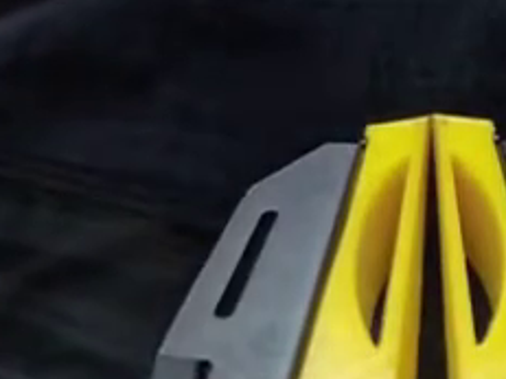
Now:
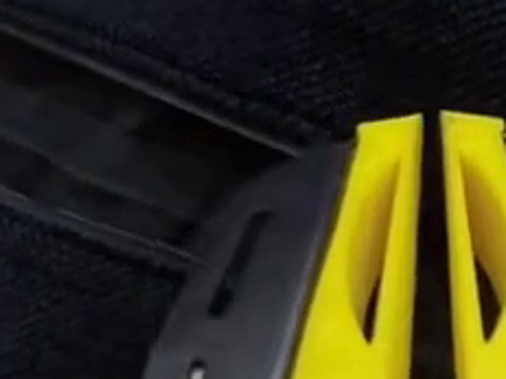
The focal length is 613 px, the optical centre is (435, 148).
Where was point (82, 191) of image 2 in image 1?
hidden
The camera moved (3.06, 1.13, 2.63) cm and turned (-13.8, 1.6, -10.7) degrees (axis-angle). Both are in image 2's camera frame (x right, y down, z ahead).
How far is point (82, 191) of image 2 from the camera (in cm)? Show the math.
Match in image 1: hidden, so can't triangulate
Depth ≈ 21.4 cm
